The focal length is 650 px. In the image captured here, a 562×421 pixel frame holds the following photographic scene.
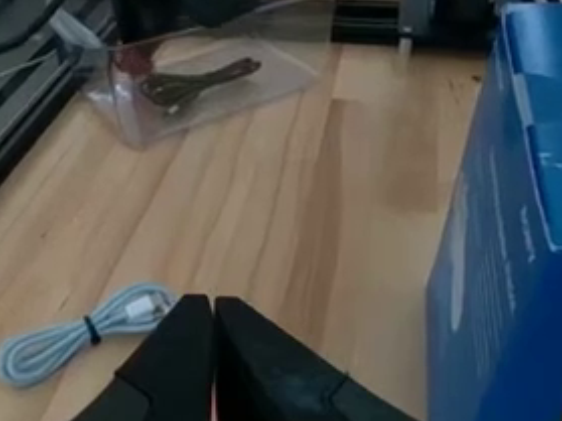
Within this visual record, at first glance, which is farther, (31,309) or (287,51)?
(287,51)

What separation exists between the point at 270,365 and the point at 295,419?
13 millimetres

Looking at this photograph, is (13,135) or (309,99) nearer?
(13,135)

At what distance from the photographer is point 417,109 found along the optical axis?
2.014 ft

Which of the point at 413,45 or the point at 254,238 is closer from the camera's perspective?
the point at 254,238

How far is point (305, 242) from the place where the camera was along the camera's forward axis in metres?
0.471

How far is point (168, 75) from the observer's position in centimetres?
53.9

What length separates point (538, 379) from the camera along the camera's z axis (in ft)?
0.753

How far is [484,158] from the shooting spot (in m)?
0.311

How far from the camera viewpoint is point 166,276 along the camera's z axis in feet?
1.440

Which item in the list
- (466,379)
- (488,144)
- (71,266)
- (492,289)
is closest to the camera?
(492,289)

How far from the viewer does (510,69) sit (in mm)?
279

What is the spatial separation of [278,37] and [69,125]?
20.7cm

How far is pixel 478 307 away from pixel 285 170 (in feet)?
0.915

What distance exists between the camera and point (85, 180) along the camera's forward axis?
522 millimetres

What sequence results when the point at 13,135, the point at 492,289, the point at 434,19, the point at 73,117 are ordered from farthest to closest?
the point at 434,19 > the point at 73,117 > the point at 13,135 > the point at 492,289

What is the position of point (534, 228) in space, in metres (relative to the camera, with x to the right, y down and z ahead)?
(0.074, 0.006, 0.212)

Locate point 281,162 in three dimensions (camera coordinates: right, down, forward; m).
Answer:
(-0.002, -0.040, 0.547)

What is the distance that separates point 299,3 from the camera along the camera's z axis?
22.84 inches

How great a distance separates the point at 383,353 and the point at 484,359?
0.146m

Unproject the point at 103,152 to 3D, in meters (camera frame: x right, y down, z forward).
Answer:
(-0.155, -0.051, 0.554)

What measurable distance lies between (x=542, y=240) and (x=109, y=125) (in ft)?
1.504

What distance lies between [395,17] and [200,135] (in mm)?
281
